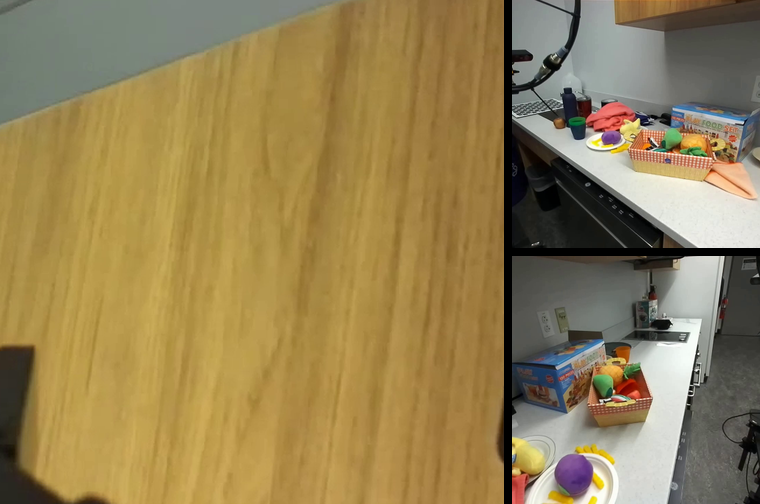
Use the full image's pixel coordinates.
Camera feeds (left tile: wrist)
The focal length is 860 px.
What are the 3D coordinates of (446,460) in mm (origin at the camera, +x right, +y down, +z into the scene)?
(45, 50, 216)

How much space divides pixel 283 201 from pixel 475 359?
0.254 ft

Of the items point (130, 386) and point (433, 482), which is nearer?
point (433, 482)

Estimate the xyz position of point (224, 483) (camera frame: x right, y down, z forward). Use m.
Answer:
(-0.008, 0.068, 0.253)

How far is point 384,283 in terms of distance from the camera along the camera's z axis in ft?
0.787

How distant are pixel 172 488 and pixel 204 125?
122 millimetres

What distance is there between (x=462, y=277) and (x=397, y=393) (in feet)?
0.110

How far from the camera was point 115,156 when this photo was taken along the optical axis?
0.325 meters

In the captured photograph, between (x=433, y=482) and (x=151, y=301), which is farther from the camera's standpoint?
(x=151, y=301)

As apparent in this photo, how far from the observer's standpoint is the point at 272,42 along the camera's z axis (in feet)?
0.944

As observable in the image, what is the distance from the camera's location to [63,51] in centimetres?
104.0

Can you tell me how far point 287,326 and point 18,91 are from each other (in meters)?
0.916

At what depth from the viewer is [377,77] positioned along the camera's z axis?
25.9cm

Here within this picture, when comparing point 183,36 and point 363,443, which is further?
point 183,36

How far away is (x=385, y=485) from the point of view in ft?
0.732

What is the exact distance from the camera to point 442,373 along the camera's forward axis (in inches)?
8.79

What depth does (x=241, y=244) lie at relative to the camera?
0.274 metres
